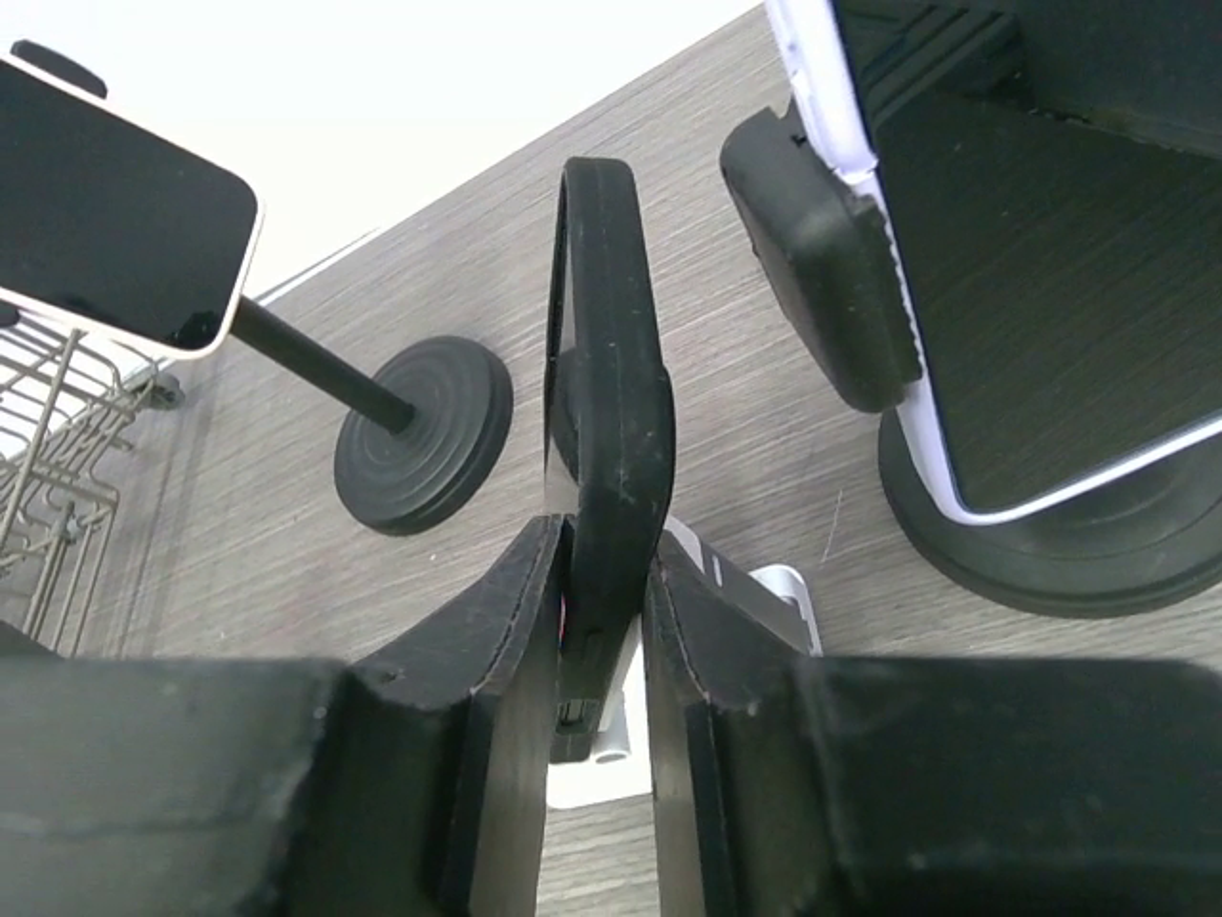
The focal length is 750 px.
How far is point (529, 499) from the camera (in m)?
0.341
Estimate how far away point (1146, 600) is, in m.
0.200
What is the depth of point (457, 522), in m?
0.358
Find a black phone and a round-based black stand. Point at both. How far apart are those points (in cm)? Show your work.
Black phone: at (608, 405), depth: about 10.1 cm
Round-based black stand: at (1135, 545), depth: about 20.0 cm
Gap across the image: about 14.5 cm
Depth gap = 20.0 - 10.1 = 9.9 cm
Straight-line distance = sqrt(gap across the image^2 + depth gap^2) = sqrt(14.5^2 + 9.9^2) = 17.6 cm
